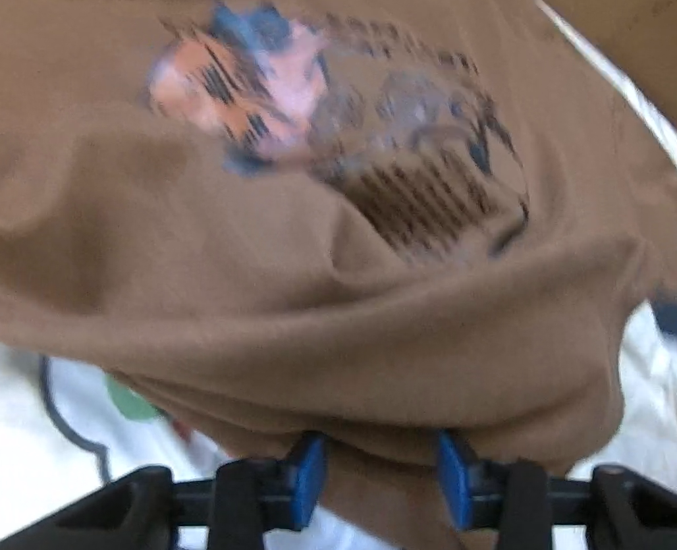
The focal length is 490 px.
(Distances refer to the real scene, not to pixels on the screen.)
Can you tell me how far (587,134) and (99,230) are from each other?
1.052 feet

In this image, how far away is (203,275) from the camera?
132mm

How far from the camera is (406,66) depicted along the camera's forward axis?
232mm

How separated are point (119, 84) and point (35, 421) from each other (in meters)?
0.130

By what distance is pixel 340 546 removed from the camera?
0.152m

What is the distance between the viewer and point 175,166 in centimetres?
14.3

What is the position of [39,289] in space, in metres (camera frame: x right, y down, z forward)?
(-0.094, 0.003, 0.132)

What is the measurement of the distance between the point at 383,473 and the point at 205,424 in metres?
0.061

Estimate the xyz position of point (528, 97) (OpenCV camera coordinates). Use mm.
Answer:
(119, -117, 282)

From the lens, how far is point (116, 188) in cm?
13.7

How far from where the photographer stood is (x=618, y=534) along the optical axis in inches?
2.31

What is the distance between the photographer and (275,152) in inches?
7.43

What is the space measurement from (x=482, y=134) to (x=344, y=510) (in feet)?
0.632

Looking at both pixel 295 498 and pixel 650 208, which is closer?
pixel 295 498

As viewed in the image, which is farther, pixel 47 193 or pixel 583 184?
pixel 583 184

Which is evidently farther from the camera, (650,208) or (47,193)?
(650,208)

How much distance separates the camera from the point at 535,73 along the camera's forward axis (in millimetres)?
298
